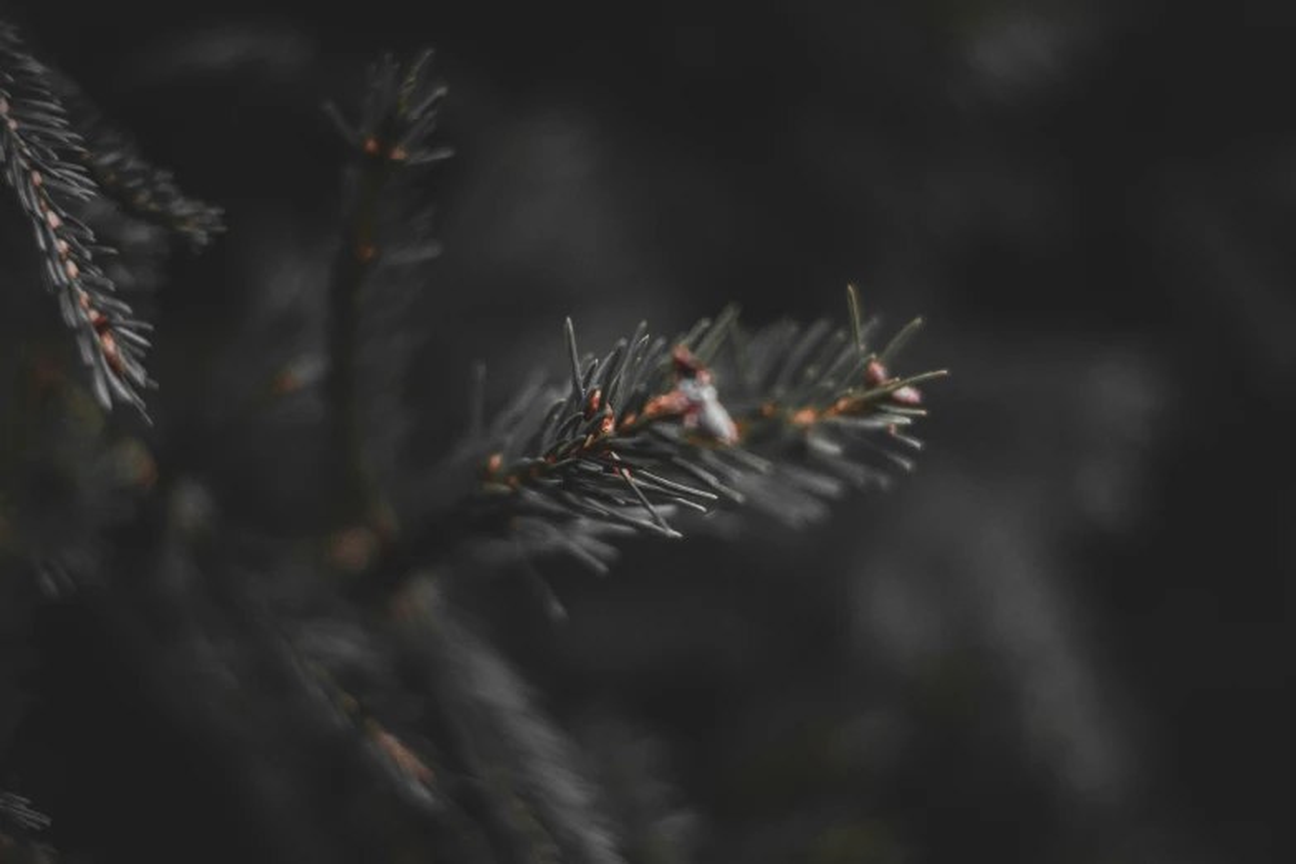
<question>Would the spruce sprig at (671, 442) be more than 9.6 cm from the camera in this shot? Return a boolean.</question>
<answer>true</answer>
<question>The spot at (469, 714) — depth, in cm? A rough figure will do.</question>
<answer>approximately 23 cm</answer>
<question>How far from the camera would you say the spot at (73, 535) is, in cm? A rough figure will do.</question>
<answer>approximately 20 cm</answer>
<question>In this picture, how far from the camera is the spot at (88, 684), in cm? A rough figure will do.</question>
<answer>approximately 22 cm</answer>
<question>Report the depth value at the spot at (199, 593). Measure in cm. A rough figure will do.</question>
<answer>approximately 22 cm</answer>
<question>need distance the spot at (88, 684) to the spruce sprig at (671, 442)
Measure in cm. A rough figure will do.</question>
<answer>approximately 14 cm</answer>
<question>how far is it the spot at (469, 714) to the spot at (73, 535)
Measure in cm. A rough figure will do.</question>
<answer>approximately 8 cm</answer>
